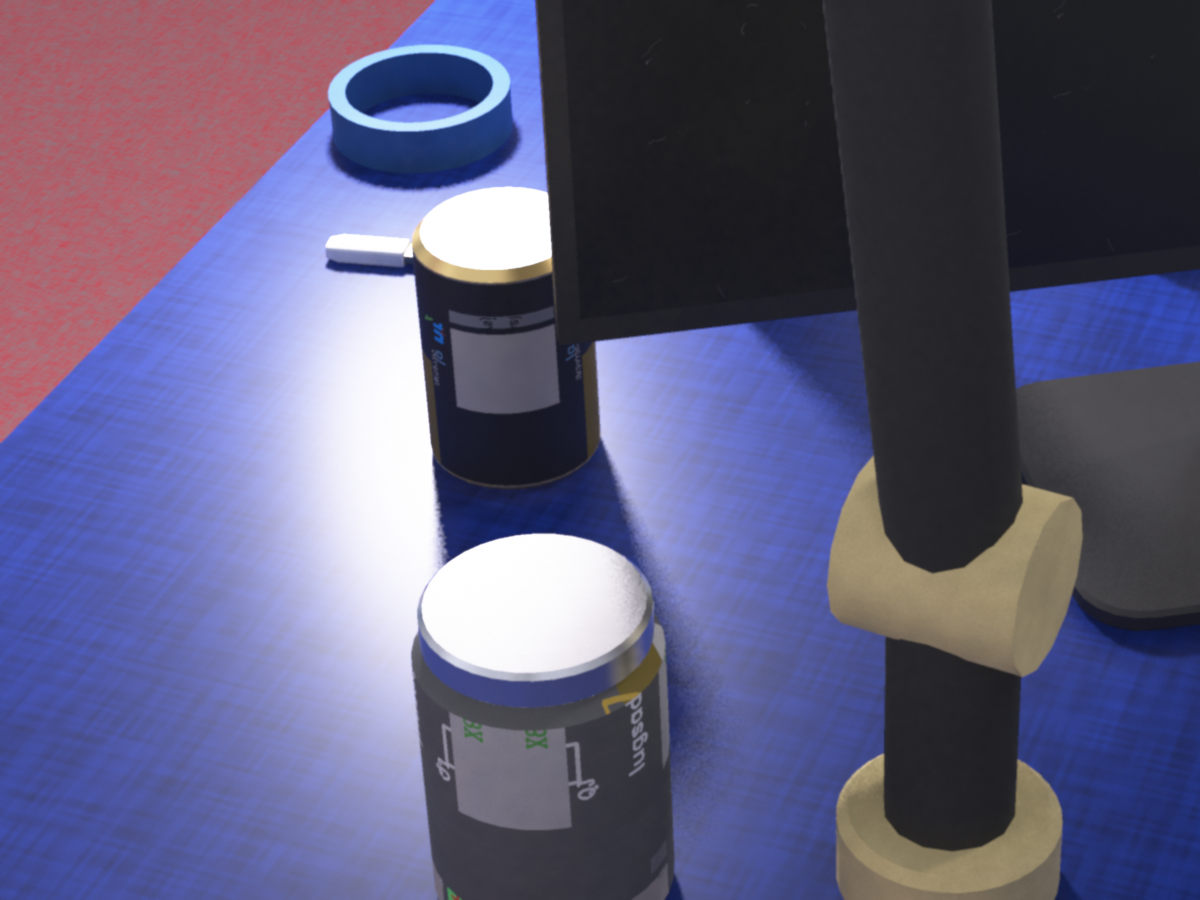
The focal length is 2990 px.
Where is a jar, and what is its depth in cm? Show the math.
Location: (544, 725)
Endpoints: (418, 724), (667, 714)
Size in the image = √((667 - 418)² + (724 - 714)²) = 249 px
Actual size ≈ 8.4 cm
Distance = focal length · actual size / size in the image = 2990 · 8.4 / 249 = 100.9 cm
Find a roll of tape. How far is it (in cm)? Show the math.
Location: (421, 138)
Endpoints: (331, 117), (510, 100)
Size in the image = √((510 - 331)² + (117 - 100)²) = 180 px
Actual size ≈ 9.1 cm
Distance = focal length · actual size / size in the image = 2990 · 9.1 / 180 = 151.2 cm
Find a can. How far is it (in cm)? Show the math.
Location: (499, 345)
Endpoints: (493, 188), (521, 488)
Size in the image = √((521 - 493)² + (488 - 188)²) = 301 px
Actual size ≈ 12.7 cm
Distance = focal length · actual size / size in the image = 2990 · 12.7 / 301 = 126.2 cm
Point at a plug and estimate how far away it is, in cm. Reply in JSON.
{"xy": [369, 250], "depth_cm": 142.6}
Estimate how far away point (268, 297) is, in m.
1.412
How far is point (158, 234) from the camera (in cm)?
274.7
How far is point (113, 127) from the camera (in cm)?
292.0
